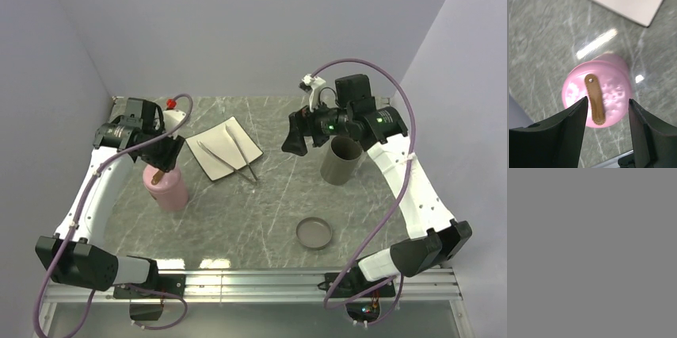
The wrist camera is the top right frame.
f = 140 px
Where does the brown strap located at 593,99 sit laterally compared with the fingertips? 23 mm to the left
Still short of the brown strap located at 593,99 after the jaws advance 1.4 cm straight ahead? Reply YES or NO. YES
